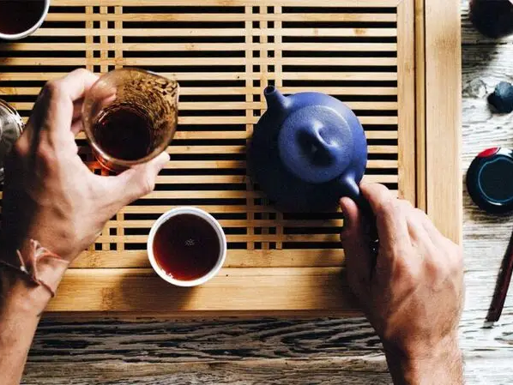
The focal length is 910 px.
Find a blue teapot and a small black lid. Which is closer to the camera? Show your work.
Blue teapot: at (308, 152), depth: about 70.5 cm
Small black lid: at (497, 180), depth: about 85.1 cm
Compare the depths: 70.5 < 85.1
Closer to the camera: blue teapot
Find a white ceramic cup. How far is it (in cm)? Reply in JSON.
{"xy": [217, 231], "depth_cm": 73.4}
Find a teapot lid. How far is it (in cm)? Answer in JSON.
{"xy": [318, 140], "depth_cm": 69.6}
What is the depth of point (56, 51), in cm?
75.4
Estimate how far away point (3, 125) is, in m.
0.720
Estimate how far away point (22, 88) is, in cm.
75.0
